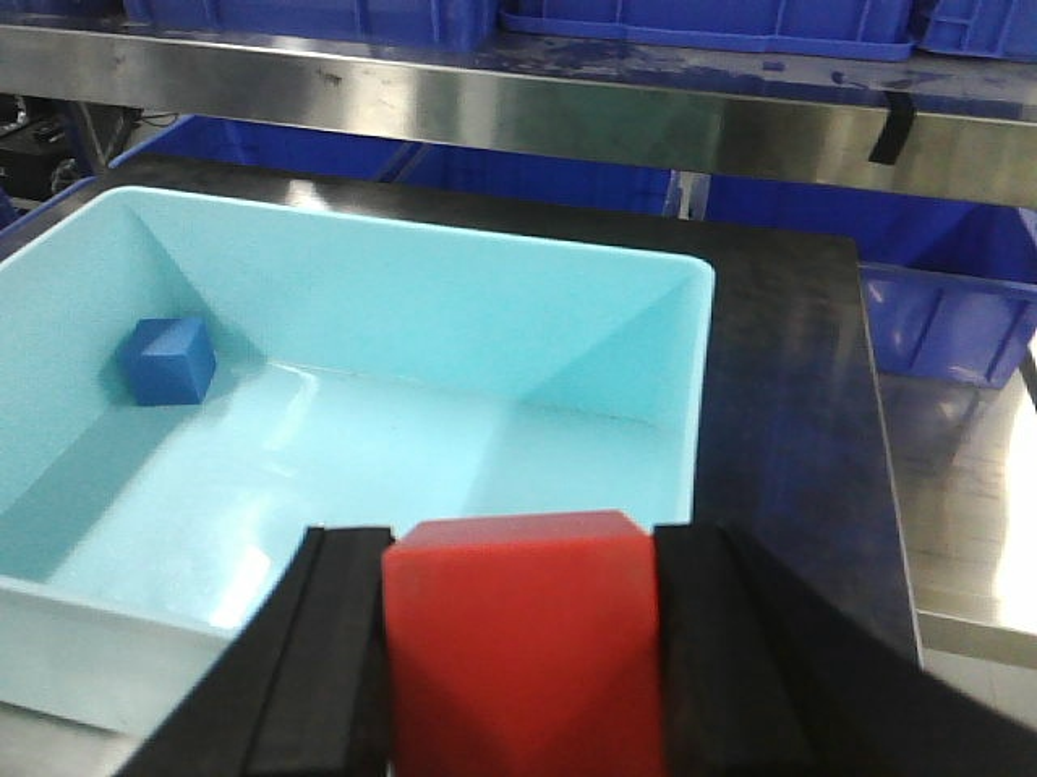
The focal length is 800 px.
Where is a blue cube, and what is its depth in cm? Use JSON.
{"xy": [170, 360], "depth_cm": 41.8}
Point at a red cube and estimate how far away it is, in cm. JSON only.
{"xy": [522, 640], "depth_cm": 9.4}
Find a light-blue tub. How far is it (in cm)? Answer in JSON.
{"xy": [695, 363], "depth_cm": 31.7}
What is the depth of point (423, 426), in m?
0.427
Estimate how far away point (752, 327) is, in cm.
51.2
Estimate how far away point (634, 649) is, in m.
0.095
